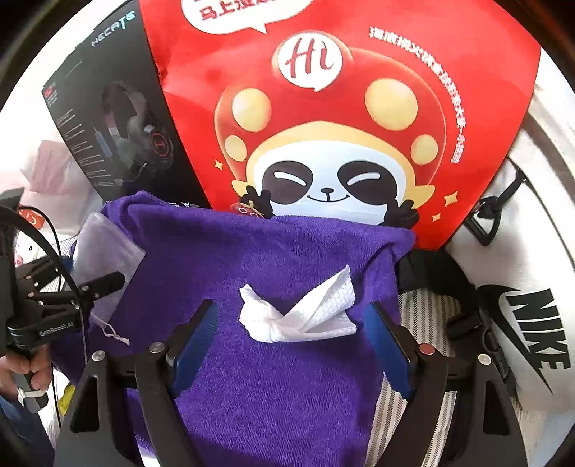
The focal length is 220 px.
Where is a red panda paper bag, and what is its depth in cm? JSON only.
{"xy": [341, 108], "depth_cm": 9.9}
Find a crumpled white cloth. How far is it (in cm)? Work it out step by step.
Pixel: (298, 316)
Edges: (239, 320), (355, 298)
Size in pixels = sqrt((355 - 239)**2 + (320 - 298)**2) = 118 px
Physical size ~ 8.5 cm
Distance = focal length * physical size / size in pixels = 220 * 8.5 / 118 = 15.8 cm
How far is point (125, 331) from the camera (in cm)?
15.8
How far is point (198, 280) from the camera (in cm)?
18.5
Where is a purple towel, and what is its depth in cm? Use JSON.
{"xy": [270, 395], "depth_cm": 13.4}
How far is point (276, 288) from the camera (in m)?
0.177
